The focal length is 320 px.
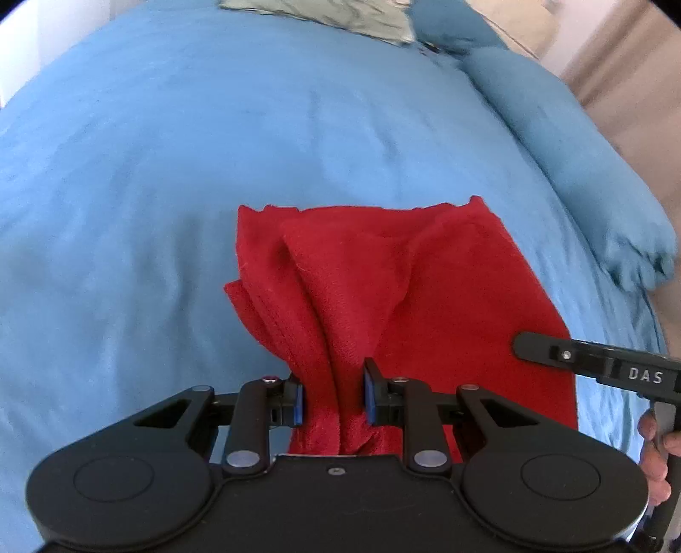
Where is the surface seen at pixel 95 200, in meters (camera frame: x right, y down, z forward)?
(-0.229, -0.092, 0.223)

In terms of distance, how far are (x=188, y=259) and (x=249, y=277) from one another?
0.379ft

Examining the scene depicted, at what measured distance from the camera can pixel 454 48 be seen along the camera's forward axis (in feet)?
2.932

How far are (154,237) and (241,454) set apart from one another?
9.11 inches

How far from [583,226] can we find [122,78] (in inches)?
36.37

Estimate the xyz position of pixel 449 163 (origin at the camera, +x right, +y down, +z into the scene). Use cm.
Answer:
(18.3, -21.5, 45.2)

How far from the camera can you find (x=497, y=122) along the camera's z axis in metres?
0.661

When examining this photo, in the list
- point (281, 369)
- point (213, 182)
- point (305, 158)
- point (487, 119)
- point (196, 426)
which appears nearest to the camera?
point (196, 426)

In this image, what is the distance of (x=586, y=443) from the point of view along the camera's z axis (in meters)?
0.052

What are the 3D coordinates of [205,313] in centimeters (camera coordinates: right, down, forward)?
(-9.7, 1.3, 22.0)

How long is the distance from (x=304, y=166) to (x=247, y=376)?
0.777ft

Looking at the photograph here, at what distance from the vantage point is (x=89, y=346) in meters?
0.175

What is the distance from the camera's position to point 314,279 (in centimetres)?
14.8

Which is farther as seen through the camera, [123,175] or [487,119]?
[487,119]

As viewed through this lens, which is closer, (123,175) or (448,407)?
(448,407)

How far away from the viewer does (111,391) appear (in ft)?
0.553

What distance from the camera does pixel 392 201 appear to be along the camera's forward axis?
35.0cm

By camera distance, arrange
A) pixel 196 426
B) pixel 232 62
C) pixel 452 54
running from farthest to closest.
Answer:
pixel 452 54, pixel 232 62, pixel 196 426

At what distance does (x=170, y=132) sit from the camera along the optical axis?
11.48 inches

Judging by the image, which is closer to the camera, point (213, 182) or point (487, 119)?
point (213, 182)

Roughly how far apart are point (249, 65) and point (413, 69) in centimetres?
47.8

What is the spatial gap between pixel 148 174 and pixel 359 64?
55.9 centimetres

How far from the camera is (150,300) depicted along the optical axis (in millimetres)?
208
